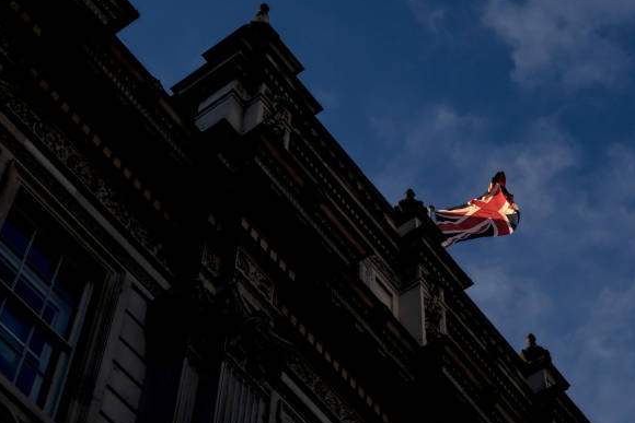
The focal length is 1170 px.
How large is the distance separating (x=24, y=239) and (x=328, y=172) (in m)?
12.6

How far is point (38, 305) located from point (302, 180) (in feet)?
24.5

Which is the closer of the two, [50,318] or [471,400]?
[50,318]

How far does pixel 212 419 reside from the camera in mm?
14903

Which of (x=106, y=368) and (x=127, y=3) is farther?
(x=127, y=3)

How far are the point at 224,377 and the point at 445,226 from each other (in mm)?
15943

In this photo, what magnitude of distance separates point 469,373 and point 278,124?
6.68 metres

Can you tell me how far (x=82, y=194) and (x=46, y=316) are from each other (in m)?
2.13

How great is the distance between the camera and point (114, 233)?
16.3 metres

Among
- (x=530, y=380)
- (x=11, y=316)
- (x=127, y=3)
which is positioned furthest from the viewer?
(x=530, y=380)

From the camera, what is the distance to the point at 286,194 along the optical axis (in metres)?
20.2

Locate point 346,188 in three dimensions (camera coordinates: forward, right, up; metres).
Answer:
(27.49, 0.68, 0.54)

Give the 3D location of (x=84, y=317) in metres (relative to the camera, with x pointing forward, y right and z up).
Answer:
(15.13, -3.01, -1.37)

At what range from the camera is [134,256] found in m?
16.4

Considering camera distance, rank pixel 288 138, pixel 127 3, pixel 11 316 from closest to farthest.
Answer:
1. pixel 11 316
2. pixel 127 3
3. pixel 288 138

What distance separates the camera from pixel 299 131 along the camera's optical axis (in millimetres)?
26193

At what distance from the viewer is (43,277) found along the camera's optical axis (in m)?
14.9

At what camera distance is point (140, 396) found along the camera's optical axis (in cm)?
1487

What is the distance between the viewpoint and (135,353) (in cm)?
1531

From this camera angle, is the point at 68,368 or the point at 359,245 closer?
the point at 68,368

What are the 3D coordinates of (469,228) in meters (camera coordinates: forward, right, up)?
(31.13, 4.03, -0.47)

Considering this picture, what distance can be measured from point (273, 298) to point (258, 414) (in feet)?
9.57

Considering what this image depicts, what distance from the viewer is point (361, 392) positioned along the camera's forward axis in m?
19.5
